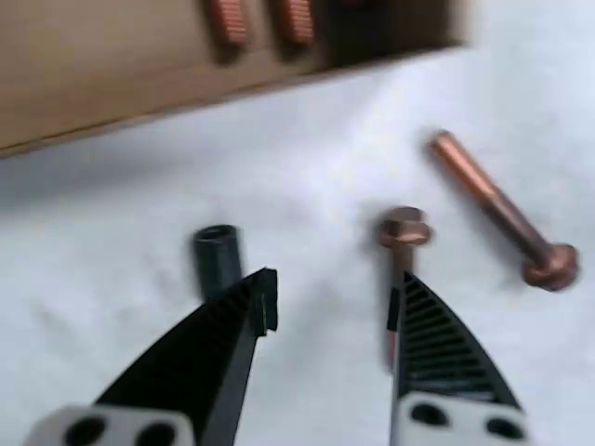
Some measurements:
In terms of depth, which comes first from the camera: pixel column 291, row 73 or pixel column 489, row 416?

pixel column 489, row 416

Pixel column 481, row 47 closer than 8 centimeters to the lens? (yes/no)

no

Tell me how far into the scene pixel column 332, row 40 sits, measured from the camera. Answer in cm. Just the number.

13.4

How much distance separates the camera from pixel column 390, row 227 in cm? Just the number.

14.8

